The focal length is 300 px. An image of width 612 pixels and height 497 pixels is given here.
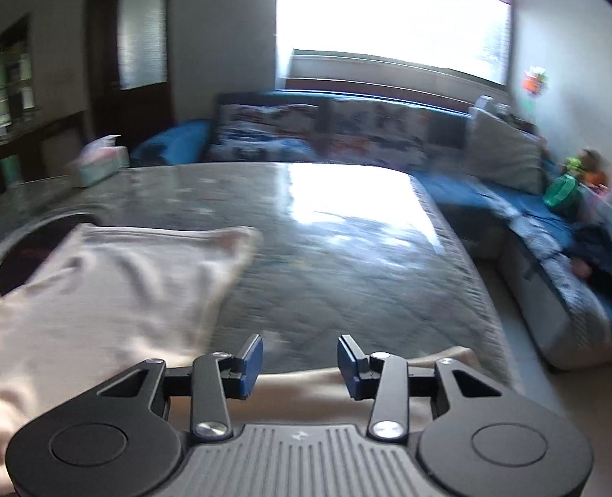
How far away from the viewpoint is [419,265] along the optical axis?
1.054 feet

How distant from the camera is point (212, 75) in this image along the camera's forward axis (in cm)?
177.8

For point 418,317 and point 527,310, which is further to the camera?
point 527,310

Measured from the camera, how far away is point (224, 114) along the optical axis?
173.4 cm

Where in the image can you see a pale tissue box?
(101, 162)

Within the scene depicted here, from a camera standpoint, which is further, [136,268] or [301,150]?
[301,150]

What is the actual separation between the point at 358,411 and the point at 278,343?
0.085m

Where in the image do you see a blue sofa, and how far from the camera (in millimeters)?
[502,199], 1402 millimeters

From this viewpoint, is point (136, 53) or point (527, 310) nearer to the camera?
point (527, 310)

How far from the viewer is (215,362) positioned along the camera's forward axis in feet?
0.282

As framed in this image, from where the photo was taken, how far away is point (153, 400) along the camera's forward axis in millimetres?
62

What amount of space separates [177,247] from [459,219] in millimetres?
1364

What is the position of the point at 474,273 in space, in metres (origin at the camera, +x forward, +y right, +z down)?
(0.312, 0.197, 0.026)

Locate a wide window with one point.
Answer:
[396, 33]

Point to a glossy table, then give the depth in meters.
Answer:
[340,239], 0.359 meters

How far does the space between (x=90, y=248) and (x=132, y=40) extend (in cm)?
267.2

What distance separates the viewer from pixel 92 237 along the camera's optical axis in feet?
1.142

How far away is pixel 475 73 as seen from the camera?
7.142 ft

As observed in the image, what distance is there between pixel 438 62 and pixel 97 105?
304.5 centimetres

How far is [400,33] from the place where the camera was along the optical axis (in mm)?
2101

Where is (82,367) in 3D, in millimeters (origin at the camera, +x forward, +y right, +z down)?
(181, -182, 94)
